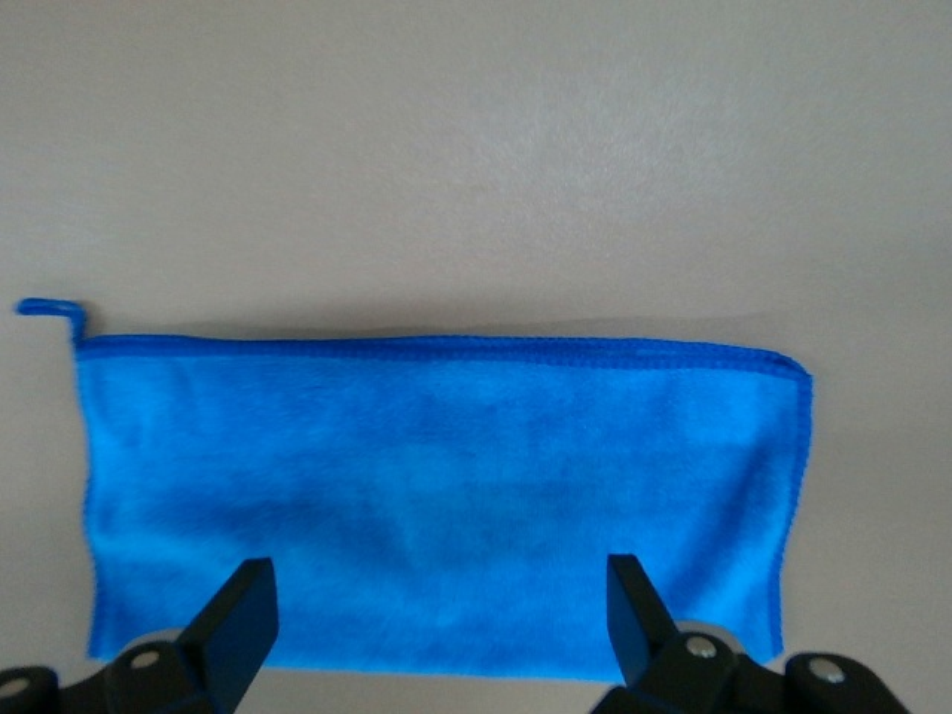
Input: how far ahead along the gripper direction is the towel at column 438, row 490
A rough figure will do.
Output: 3 in
